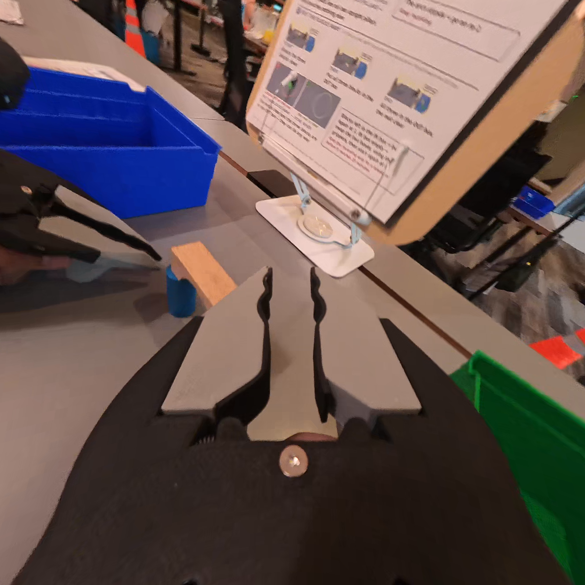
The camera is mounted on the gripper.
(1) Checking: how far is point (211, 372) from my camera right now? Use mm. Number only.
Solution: 72
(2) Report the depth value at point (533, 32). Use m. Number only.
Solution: 0.214
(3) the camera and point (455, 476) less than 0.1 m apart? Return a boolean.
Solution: true
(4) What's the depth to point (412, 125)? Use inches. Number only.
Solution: 10.8
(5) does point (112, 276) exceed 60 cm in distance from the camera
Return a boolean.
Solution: false
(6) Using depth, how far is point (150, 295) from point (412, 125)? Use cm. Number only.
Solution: 35.2
